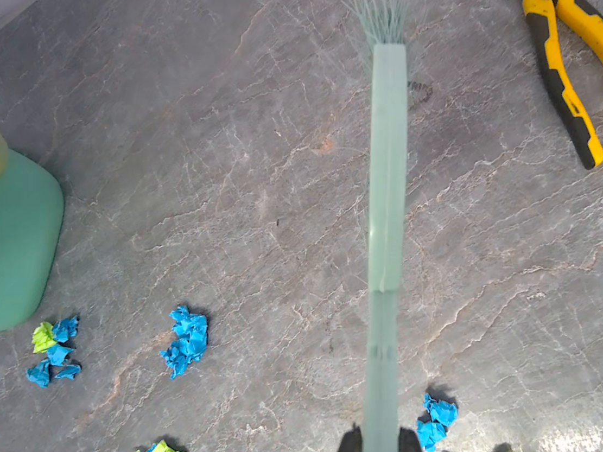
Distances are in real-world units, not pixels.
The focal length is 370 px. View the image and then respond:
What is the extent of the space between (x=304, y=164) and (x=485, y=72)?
163 millimetres

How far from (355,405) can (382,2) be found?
31.3 centimetres

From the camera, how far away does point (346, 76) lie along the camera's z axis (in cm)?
31.9

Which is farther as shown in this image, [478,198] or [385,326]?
[478,198]

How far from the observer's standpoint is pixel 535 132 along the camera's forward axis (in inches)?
9.49

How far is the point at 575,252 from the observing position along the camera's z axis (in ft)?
0.730

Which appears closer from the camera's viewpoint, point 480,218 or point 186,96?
point 480,218

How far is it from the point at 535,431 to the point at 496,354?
0.185 feet

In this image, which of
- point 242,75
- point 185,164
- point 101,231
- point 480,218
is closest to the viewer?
point 480,218

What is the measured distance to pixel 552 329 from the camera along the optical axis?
0.226m

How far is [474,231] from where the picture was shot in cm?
25.7

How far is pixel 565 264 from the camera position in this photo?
0.225 metres

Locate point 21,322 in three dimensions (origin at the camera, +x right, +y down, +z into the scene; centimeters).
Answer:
(-30.9, 10.5, 48.7)

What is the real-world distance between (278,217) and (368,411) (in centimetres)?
26.3

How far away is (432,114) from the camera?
0.280 meters

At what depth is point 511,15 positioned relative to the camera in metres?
0.256

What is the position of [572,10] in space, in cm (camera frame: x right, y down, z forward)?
(18.3, -13.8, 22.2)

